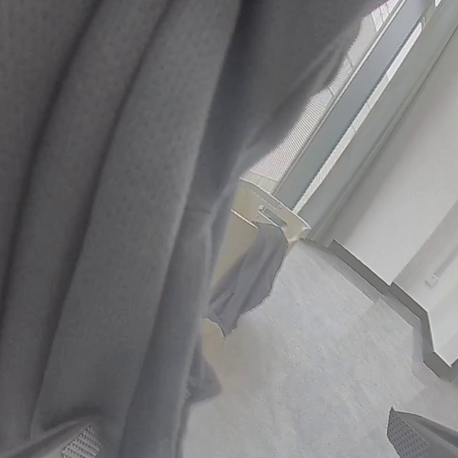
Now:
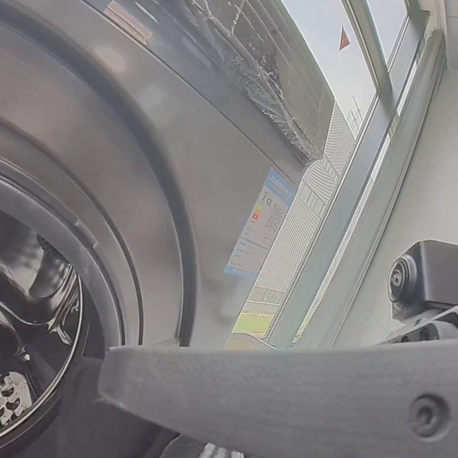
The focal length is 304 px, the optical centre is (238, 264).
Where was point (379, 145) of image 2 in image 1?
[411, 27]
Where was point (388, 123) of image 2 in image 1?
[423, 13]
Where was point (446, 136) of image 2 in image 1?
out of view
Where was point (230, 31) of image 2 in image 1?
out of view
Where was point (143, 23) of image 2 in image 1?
out of view
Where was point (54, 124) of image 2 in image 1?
out of view
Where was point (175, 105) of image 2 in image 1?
out of view
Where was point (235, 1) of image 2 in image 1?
out of view
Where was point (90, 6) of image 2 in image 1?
out of view
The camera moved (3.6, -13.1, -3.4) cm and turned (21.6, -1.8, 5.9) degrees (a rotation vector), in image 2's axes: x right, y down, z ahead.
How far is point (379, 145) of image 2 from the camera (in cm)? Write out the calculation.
Same point in image 1: (411, 27)
Lens distortion: too large to triangulate
Depth ≈ 174.5 cm
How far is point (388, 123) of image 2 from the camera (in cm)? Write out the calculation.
Same point in image 1: (423, 13)
Lens distortion: too large to triangulate
Depth ≈ 174.1 cm
